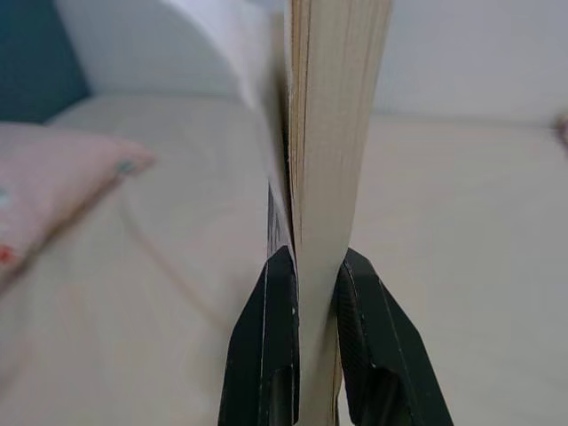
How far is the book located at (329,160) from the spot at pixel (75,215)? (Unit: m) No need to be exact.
approx. 0.68 m
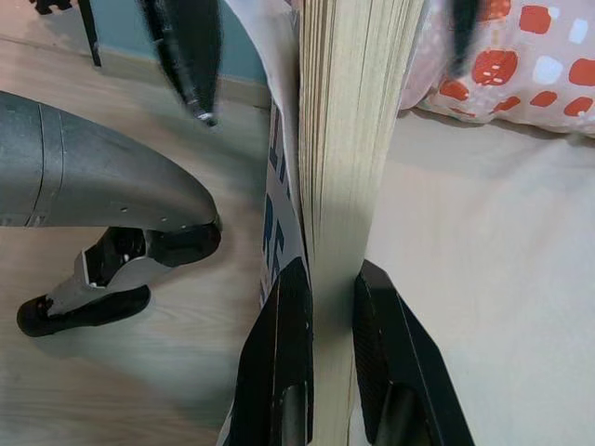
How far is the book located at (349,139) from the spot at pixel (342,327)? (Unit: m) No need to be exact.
approx. 0.05 m
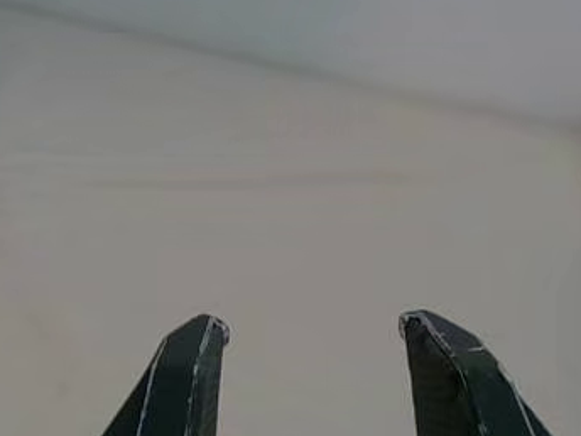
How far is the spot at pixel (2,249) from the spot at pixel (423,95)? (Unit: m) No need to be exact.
approx. 0.63 m
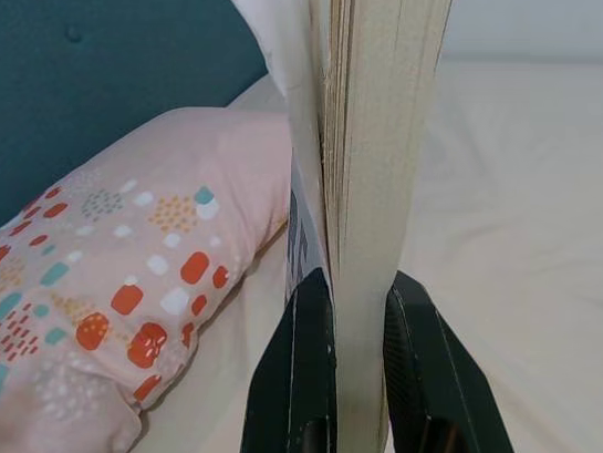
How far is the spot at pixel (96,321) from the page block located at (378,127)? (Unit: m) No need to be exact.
approx. 0.44 m
